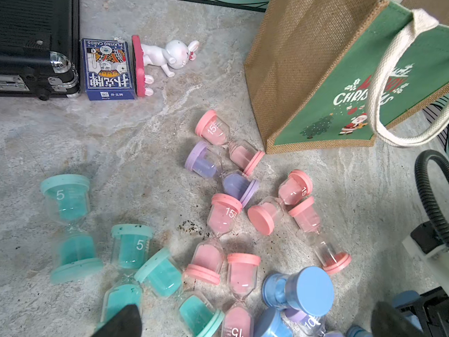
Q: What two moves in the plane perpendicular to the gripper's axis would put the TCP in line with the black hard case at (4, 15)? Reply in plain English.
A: Move 28.9 cm to the left and 12.7 cm up.
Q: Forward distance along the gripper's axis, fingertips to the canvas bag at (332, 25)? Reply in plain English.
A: Looks like 22.2 cm.
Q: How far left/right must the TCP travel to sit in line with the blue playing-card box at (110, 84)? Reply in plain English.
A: Roughly 20.3 cm to the left.
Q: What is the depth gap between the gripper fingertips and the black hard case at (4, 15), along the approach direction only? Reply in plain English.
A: About 25.6 cm along the axis.
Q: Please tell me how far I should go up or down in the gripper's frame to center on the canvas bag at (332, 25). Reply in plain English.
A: For the arm to point straight at the canvas bag at (332, 25), its up/down shift in the gripper's frame is 11.4 cm up.
